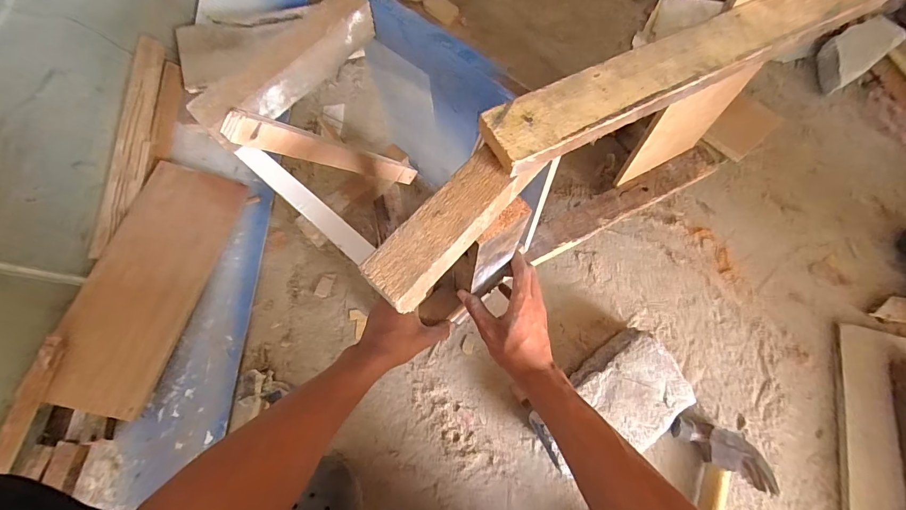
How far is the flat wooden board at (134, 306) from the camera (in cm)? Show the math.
Opposite edges: (199, 170), (80, 410)
Actual size ~ 41.5 cm
Size in the image = sqrt((199 - 80)**2 + (410 - 170)**2) = 268 px
Focal length ~ 400 px
Depth = focal length * actual size / size in the image = 400 * 41.5 / 268 = 61.9 cm
